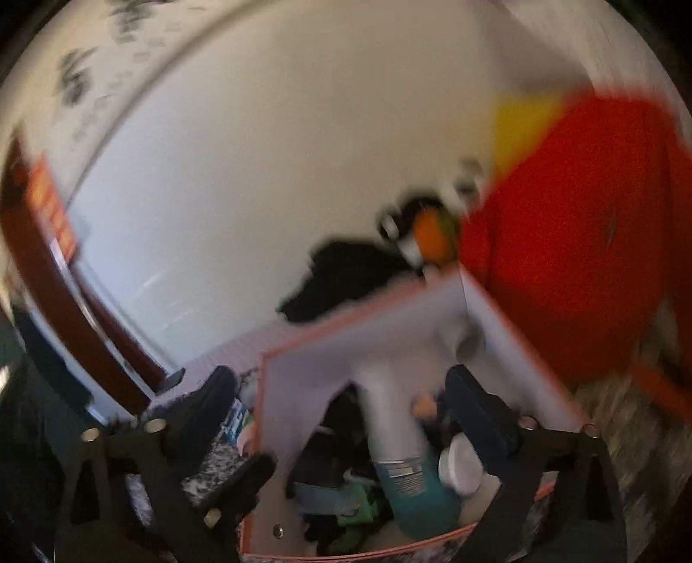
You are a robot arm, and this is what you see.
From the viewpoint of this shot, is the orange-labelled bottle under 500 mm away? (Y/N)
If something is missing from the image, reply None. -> None
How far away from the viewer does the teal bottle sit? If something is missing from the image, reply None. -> I'd say 207 mm.
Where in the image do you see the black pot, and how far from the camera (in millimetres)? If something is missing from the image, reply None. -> None
